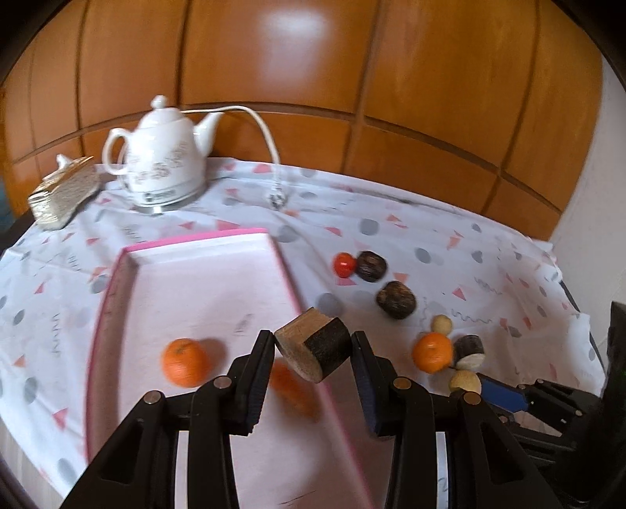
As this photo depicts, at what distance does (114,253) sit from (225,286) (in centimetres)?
18.9

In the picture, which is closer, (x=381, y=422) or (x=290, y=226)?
(x=381, y=422)

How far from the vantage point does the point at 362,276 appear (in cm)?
28.6

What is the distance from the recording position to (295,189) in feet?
1.450

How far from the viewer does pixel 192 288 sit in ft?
0.765

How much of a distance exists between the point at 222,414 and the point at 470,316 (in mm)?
329

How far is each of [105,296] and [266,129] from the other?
324 mm

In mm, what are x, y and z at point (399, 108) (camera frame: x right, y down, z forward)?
(174, -322, 369)

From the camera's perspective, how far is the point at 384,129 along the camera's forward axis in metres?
0.410

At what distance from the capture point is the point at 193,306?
218 mm

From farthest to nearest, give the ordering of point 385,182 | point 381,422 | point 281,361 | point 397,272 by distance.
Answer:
point 385,182 → point 397,272 → point 281,361 → point 381,422

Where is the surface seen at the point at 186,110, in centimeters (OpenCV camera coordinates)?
(-26.6, -34.7, 37.7)

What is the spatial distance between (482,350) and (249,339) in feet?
0.768

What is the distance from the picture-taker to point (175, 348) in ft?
0.485

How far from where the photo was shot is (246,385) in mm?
74

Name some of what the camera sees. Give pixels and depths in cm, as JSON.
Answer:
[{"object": "patterned tablecloth", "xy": [449, 243], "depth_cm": 37.1}, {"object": "white ceramic kettle", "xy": [162, 162], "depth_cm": 28.9}, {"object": "glossy mandarin", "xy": [184, 361], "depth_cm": 14.4}, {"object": "loose orange", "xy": [432, 351], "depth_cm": 19.3}, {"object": "dark round fruit", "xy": [371, 265], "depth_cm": 28.1}, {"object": "pink-rimmed tray", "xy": [204, 250], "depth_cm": 26.7}]

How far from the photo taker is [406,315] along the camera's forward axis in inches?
9.73

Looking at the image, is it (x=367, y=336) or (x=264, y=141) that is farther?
(x=264, y=141)
